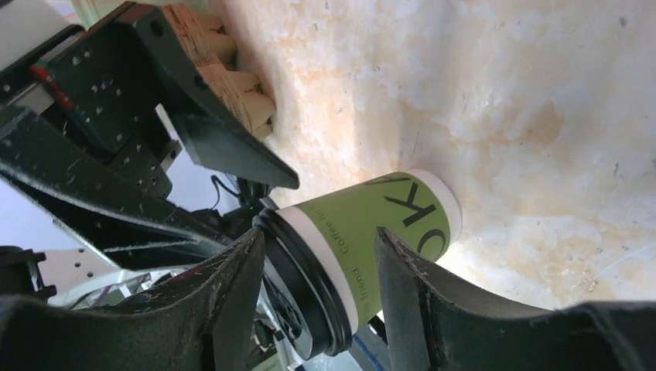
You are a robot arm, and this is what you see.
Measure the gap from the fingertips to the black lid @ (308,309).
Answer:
approximately 3.7 cm
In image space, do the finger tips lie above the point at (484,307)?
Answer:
yes
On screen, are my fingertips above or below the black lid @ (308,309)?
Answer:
above
